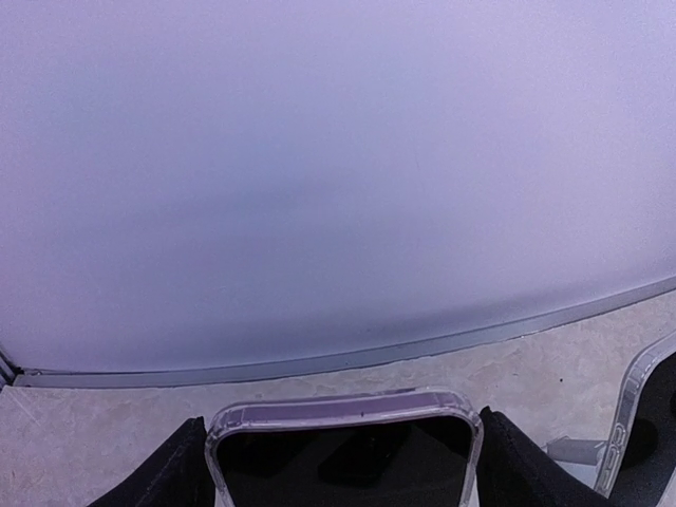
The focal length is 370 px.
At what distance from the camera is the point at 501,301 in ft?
1.16

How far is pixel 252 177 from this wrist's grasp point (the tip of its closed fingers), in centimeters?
20.8

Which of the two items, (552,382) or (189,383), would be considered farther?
(189,383)

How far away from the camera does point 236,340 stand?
0.35m

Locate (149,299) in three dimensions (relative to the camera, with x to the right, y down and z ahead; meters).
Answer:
(-0.174, 0.042, 0.311)

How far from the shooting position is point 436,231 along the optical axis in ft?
0.99

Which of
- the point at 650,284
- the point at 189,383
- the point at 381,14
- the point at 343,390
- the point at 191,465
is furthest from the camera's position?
the point at 650,284

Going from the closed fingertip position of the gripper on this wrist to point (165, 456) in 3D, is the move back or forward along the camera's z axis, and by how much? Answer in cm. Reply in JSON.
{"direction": "back", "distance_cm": 2.4}

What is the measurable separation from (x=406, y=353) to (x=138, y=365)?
0.29m

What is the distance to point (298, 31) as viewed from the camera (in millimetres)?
208

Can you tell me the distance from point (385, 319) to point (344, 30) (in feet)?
0.82

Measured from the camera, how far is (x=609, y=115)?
0.826 feet

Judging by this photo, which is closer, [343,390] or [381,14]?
[381,14]

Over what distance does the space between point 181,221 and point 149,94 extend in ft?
0.33

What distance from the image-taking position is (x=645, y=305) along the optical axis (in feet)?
1.09

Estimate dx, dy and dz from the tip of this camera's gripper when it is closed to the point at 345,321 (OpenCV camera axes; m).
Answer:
(0.005, 0.012, 0.250)

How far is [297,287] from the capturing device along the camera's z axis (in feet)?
1.04

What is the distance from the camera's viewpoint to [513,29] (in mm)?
213

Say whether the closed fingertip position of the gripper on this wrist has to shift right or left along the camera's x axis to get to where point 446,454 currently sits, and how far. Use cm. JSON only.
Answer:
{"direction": "right", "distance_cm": 2.7}

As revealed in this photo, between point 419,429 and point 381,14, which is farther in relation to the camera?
point 381,14

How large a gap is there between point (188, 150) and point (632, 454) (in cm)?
31.6

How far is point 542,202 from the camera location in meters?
0.29

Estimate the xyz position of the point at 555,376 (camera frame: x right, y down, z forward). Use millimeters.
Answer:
(196, 111, 288)

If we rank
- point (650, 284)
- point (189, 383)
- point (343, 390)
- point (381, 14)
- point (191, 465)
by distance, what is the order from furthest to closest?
point (650, 284), point (189, 383), point (343, 390), point (381, 14), point (191, 465)

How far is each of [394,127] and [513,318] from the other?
0.25 metres

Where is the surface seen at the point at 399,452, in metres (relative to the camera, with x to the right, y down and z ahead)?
(0.015, 0.050, 0.084)

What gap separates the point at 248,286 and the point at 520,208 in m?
0.24
